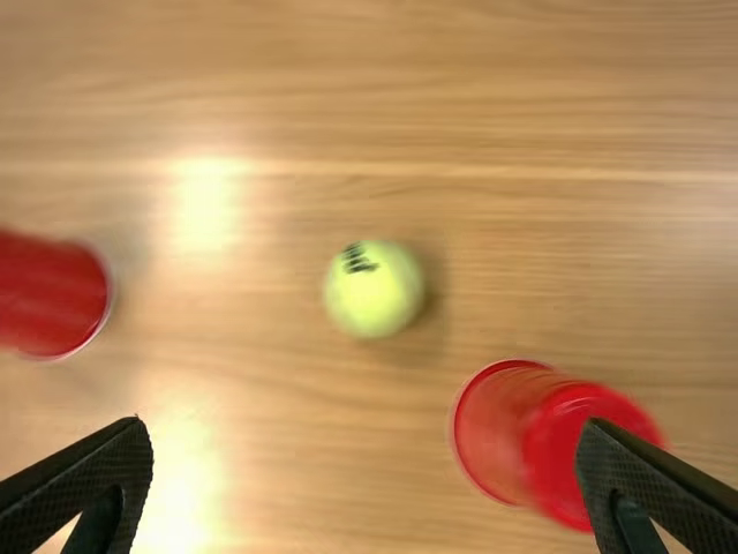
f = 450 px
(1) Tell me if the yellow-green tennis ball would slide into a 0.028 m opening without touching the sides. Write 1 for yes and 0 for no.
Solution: 0
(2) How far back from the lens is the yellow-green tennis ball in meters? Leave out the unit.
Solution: 0.269
